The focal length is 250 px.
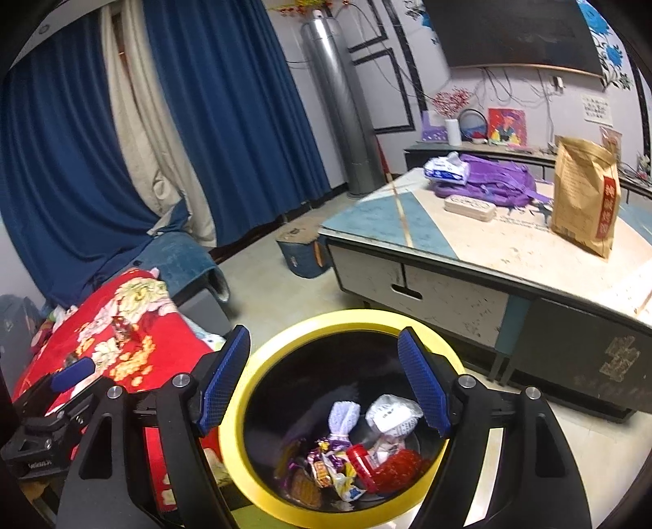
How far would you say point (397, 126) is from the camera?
6.465 feet

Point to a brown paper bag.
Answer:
(587,200)

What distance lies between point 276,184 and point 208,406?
2127 mm

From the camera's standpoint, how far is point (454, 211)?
0.654 meters

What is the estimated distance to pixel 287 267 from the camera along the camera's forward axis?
5.223 ft

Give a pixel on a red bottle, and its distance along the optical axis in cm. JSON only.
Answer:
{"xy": [361, 464], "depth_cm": 31.4}

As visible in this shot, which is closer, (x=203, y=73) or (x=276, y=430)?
(x=276, y=430)

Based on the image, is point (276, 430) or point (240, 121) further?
point (240, 121)

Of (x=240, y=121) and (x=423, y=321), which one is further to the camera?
(x=240, y=121)

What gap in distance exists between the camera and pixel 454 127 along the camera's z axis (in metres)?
1.378

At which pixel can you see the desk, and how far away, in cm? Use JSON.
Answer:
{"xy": [509, 252], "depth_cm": 44.6}

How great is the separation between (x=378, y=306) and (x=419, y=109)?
1.821m

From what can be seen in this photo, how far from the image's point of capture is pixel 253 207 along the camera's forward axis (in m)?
1.970

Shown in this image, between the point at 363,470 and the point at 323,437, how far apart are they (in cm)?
10.5

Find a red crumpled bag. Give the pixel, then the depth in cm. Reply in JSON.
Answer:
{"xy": [401, 468], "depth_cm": 27.5}

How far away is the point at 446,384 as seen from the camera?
7.2 cm

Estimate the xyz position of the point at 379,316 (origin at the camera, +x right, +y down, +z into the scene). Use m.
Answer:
(0.071, 0.064, 0.314)

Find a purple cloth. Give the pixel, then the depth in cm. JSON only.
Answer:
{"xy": [493, 179], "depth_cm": 65.7}

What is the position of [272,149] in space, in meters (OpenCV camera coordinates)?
(-0.435, -0.988, 1.908)

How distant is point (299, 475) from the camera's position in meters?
0.302

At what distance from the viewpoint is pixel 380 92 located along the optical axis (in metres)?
1.825

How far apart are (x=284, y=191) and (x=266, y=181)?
0.627 ft

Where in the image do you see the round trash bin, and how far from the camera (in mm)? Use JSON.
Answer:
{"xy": [261, 368], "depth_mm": 304}
